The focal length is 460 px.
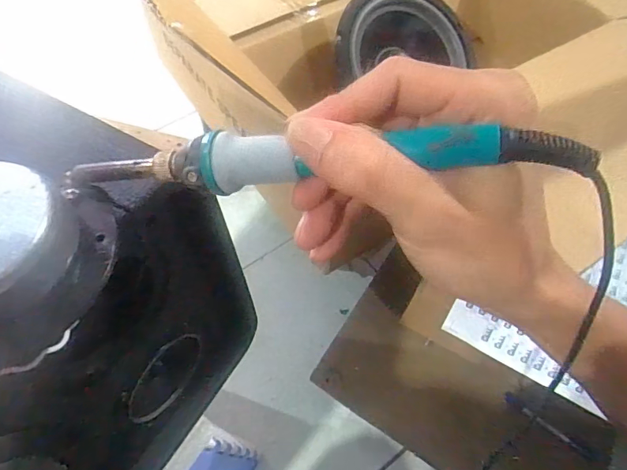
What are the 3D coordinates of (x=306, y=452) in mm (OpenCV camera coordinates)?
(-10, 326, 688)

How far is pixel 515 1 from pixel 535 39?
0.216 feet

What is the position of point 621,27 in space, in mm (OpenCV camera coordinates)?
(382, -257, 568)

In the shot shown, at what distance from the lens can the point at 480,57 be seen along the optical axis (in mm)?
753

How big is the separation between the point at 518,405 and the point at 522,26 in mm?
553

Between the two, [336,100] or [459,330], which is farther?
[459,330]

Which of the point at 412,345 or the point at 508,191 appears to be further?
the point at 412,345

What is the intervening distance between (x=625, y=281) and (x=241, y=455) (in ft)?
1.692

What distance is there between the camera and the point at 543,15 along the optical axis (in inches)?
25.77

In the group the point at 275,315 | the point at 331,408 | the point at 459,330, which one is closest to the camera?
the point at 459,330

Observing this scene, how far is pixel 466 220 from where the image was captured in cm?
16.0

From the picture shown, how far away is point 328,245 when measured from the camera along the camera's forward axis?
0.657 ft

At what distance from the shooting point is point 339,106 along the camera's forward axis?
16.9 cm

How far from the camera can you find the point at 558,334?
20.9 centimetres

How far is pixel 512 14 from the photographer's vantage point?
0.696 metres

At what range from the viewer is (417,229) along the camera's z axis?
0.163 m

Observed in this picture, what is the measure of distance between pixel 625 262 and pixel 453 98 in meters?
0.529

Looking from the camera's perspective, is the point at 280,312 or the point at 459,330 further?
the point at 280,312

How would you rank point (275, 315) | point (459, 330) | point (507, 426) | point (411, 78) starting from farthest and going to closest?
point (275, 315), point (507, 426), point (459, 330), point (411, 78)

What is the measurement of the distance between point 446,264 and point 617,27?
57.9cm

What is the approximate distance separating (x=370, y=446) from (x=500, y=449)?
18.2 centimetres

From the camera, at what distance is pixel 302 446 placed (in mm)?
690

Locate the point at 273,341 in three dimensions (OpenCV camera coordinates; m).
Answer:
(-0.067, 0.180, 0.773)
